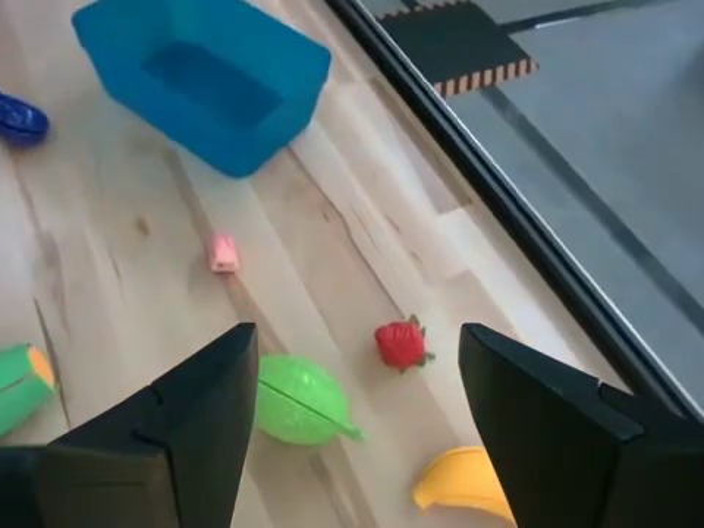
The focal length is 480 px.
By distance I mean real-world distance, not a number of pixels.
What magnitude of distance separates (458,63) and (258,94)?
164.5 centimetres

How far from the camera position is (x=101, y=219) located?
354 millimetres

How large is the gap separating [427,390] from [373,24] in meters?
0.388

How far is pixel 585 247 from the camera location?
1.613 metres

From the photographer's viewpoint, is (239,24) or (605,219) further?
(605,219)

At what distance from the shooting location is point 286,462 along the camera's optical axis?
0.296 meters

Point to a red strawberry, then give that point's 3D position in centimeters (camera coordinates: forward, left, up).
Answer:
(401,345), at (32.1, -3.2, -5.4)

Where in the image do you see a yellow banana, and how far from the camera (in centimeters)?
(464, 484), 28.7 centimeters

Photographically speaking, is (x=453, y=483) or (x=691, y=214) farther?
(x=691, y=214)

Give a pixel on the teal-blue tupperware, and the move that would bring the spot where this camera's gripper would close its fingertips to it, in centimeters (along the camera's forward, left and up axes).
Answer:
[204,79], offset (33.8, 14.5, 19.4)

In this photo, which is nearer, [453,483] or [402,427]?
[453,483]

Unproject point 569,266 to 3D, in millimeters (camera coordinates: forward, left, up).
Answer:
(397, -176, -2)

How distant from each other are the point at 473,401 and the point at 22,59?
504 mm

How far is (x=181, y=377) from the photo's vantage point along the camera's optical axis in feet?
0.251

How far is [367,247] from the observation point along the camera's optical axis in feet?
1.274

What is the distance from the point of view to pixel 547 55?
2.147 m

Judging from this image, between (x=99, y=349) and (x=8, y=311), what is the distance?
6.8 cm

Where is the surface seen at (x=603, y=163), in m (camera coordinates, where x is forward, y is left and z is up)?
(1.851, -0.948, 0.380)

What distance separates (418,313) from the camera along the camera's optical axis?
36.8 cm

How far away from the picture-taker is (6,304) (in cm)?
30.9
